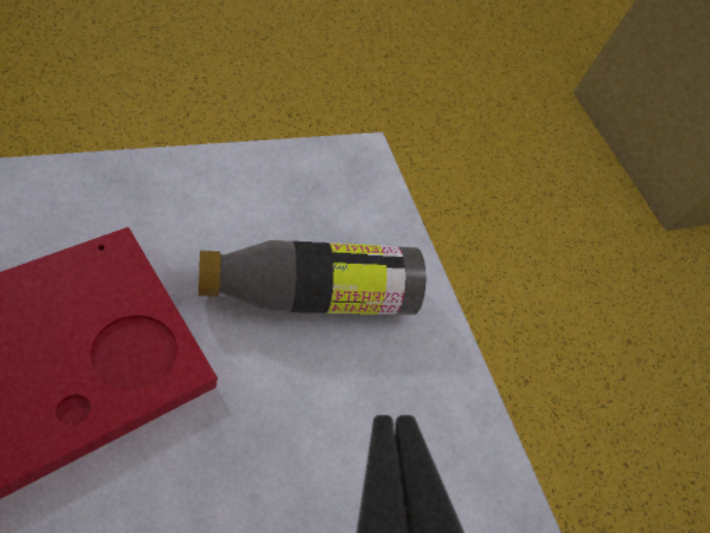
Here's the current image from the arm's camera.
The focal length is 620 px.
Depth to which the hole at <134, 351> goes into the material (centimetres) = 0.4
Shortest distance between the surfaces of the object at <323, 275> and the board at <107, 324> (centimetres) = 1.5
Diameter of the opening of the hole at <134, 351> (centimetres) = 5.0
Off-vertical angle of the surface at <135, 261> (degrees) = 90
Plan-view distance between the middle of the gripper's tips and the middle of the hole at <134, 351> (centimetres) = 15.0
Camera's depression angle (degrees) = 54
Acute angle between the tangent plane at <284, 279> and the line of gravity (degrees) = 53
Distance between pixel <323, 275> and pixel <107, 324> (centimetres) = 13.7
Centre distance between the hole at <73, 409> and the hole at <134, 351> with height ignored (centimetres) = 4.7
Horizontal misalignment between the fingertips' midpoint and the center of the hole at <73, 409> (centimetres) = 14.4
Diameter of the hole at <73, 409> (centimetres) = 1.8
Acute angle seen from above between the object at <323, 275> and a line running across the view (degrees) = 6
